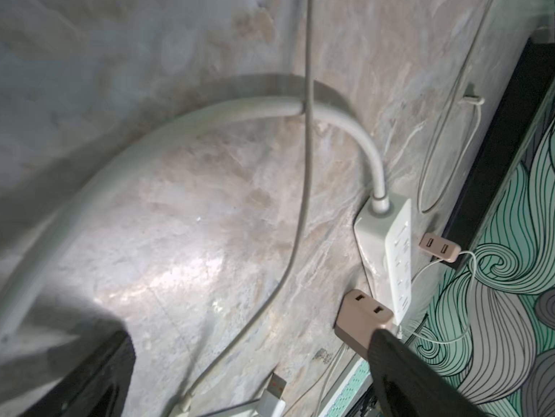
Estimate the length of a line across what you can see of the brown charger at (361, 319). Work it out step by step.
Real span ~ 4.9 cm
Edge pixels: (346, 343), (375, 299)
Span in pixels = sqrt((375 - 346)**2 + (343 - 299)**2) = 53 px
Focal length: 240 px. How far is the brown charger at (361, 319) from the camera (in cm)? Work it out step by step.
Depth = focal length * real span / span in pixels = 240 * 4.9 / 53 = 22.2 cm
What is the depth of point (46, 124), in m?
0.06
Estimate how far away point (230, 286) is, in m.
0.13
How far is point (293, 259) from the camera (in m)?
0.15
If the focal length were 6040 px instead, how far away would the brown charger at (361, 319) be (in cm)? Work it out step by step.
Depth = focal length * real span / span in pixels = 6040 * 4.9 / 53 = 558.4 cm
